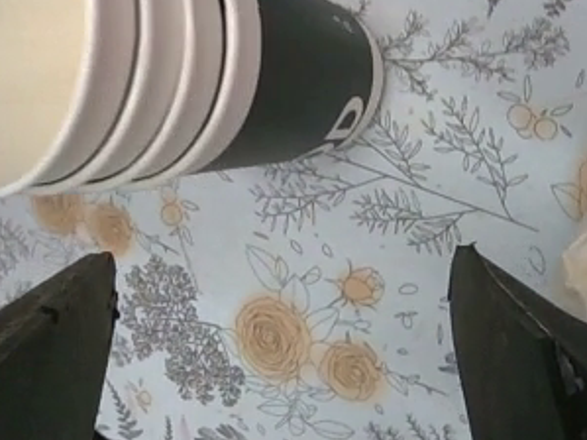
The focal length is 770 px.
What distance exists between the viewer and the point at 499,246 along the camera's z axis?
0.30 meters

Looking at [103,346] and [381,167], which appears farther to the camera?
[381,167]

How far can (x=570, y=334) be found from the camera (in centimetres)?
10.1

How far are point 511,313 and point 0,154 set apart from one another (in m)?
0.15

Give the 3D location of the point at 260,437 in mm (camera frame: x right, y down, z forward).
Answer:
(-16, 103, 376)

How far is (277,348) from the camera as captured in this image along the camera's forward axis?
0.36m

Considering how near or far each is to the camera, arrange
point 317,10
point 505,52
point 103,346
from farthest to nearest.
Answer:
point 505,52 > point 317,10 > point 103,346

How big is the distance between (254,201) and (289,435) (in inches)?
4.36

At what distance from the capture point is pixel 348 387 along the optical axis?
34.6cm

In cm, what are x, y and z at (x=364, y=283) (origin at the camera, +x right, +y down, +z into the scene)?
(3.0, 2.7, 33.3)

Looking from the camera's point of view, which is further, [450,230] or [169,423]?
[169,423]

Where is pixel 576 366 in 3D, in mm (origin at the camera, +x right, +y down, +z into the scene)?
(33, 17, 91)

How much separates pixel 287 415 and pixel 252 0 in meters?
0.22

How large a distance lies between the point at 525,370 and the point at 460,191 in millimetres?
205

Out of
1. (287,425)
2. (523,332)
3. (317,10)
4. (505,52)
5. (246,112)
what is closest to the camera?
(523,332)

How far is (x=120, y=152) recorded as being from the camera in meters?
0.19

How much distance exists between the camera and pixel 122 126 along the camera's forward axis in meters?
0.18

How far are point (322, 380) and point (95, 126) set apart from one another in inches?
8.12

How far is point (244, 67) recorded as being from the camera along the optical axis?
205mm

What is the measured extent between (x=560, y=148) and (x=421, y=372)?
4.31 inches

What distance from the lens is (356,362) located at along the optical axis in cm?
34.1

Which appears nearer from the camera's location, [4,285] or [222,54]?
[222,54]

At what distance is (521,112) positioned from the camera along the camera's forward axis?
11.24 inches
